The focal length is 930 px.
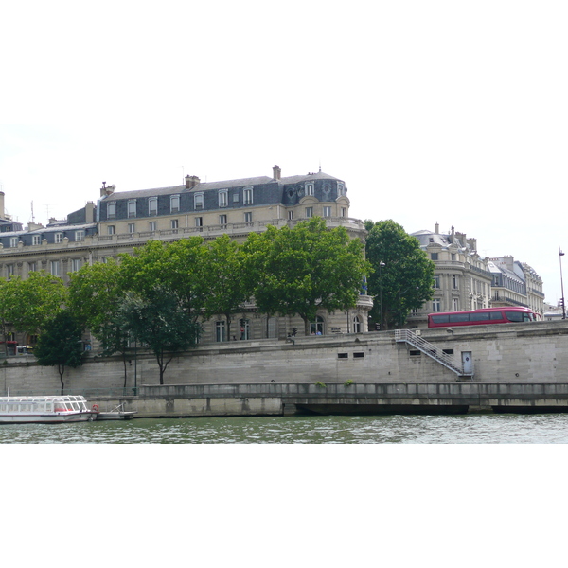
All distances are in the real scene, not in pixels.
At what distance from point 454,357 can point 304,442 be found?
20700mm

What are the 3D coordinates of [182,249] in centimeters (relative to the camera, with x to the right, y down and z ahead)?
(-704, -239, 6469)

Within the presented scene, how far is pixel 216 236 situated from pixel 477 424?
37.3m

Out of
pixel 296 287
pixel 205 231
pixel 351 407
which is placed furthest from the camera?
pixel 205 231

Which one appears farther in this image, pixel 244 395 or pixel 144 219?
pixel 144 219

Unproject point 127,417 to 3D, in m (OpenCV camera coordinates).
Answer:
(-8.80, 7.53, 52.53)

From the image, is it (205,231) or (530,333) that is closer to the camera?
(530,333)

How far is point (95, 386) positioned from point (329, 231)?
65.3 ft

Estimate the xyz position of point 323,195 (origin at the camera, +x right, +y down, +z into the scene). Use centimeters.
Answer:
(304, -685, 7238)

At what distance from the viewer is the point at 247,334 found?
230 feet

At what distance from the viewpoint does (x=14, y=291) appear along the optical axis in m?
71.2

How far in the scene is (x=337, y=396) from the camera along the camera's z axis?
49.7 m

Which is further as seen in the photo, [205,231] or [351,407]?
[205,231]

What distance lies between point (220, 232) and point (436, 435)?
39.9 meters

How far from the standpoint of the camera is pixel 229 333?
66750mm

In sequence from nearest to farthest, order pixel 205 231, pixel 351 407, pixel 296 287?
pixel 351 407 < pixel 296 287 < pixel 205 231

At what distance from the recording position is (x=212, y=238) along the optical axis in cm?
7400

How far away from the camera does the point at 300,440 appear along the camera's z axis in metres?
37.0

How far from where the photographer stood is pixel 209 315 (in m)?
64.8

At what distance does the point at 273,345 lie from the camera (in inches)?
2398

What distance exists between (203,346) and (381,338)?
12861 mm

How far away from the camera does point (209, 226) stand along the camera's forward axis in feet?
244

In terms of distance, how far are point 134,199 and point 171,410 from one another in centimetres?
3024
